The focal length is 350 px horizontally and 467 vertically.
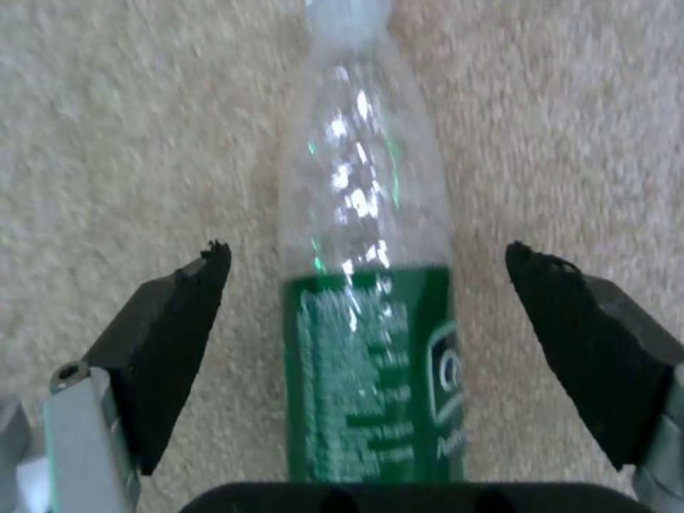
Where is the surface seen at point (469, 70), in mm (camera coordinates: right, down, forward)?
(57, -63, 155)

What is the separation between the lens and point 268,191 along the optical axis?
0.154m

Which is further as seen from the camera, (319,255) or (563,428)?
(563,428)

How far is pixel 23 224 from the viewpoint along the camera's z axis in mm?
154

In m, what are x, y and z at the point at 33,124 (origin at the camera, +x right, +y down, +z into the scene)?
(-0.139, -0.045, 0.154)

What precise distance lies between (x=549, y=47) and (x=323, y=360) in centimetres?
14.6

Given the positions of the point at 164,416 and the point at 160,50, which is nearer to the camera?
the point at 164,416

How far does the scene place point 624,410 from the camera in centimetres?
7.8

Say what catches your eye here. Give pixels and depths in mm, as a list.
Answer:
- bottle (370, 285): 106 mm

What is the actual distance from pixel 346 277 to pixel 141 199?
10.5 centimetres

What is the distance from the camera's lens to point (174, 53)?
155 millimetres

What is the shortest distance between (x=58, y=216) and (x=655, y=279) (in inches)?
10.60

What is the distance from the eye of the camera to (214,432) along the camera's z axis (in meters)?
0.153

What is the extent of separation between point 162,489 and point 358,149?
5.52 inches

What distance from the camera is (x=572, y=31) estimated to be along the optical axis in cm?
15.6

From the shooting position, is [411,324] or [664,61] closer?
[411,324]

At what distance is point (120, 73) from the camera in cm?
15.4

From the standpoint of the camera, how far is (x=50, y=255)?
15.4cm
